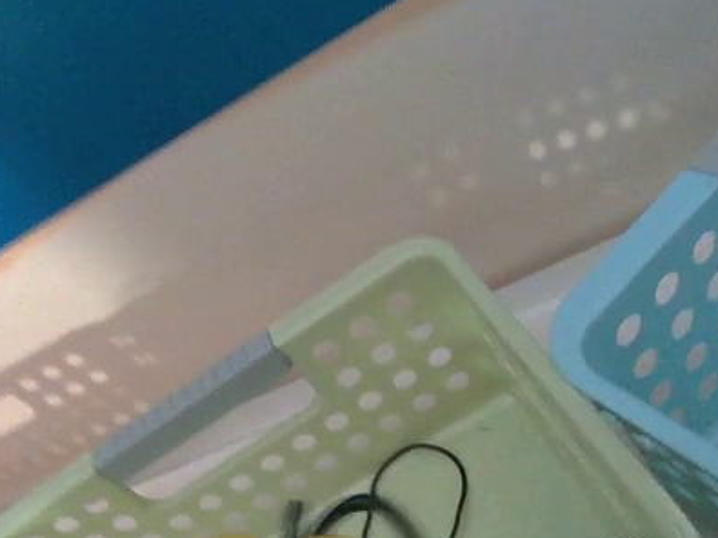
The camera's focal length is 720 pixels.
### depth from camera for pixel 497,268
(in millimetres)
Approximately 325 mm.

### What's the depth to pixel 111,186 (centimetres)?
Depth: 27.0 cm.

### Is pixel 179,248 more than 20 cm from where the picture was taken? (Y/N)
Y.

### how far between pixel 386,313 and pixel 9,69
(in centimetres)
roughly 15.1 cm

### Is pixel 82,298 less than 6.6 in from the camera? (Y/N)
N.

